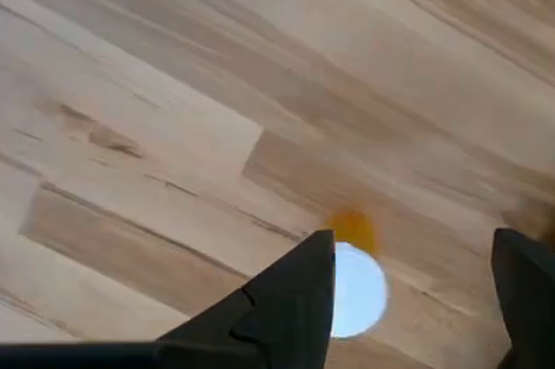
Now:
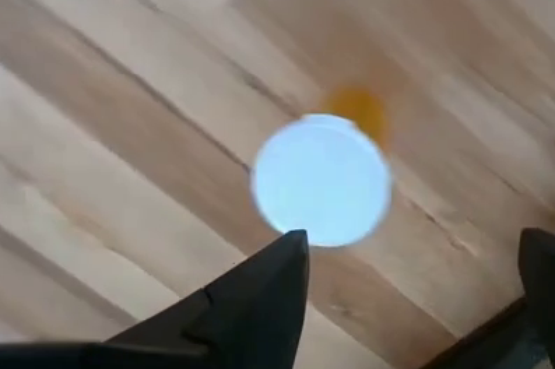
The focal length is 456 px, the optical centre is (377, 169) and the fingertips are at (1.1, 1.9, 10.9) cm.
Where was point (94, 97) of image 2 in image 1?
[149, 266]
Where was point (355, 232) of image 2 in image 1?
[371, 317]
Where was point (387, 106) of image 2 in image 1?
[372, 219]
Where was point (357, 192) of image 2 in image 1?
[361, 289]
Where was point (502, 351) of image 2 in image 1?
out of view
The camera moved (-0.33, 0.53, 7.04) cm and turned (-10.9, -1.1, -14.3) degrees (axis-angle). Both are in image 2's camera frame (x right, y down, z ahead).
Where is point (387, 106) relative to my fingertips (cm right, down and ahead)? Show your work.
Same point in image 1: (372, 219)
Lens distortion: small
Without the rotation = (372, 219) rotated by (10.9, 1.1, 14.3) degrees = (379, 131)
Disparity in y = 131 - 106 = 25 px
Pixels from centre = 131 - 169 = -38 px
Depth = (focal length * move down - pixels from centre * move ahead) / disparity = (456 * 0.53 - (-38) * 7.04) / 25 = (241.68 - (-267.52)) / 25 = 509.2 / 25 = 20.4 cm
Right of the camera = (x - centre x) * depth / focal length = (387 - 377) * 20.4 / 456 = 0.4 cm
Down from the camera = (y - centre y) * depth / focal length = (106 - 169) * 20.4 / 456 = -2.8 cm
Offset = (right, down, depth) - fingertips = (0.4, -2.8, 20.4) - (1.1, 1.9, 10.9) = (-0.7, -4.7, 9.5) cm
If I closed now, would that point be between the fingertips? no
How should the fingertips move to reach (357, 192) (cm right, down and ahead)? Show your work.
Same point in image 1: (361, 289)
Lens distortion: small
Without the rotation = (361, 289) rotated by (10.9, 1.1, 14.3) degrees = (352, 194)
Disparity in x = 352 - 357 = -5 px, too small to triangulate
Depth: about 14.8 cm
Right of the camera = (x - centre x) * depth / focal length = (357 - 377) * 14.8 / 456 = -0.6 cm
Down from the camera = (y - centre y) * depth / focal length = (192 - 169) * 14.8 / 456 = 0.7 cm
Offset = (right, down, depth) - fingertips = (-0.6, 0.7, 14.8) - (1.1, 1.9, 10.9) = (-1.7, -1.2, 3.9) cm
If I closed now, would that point be between the fingertips? no
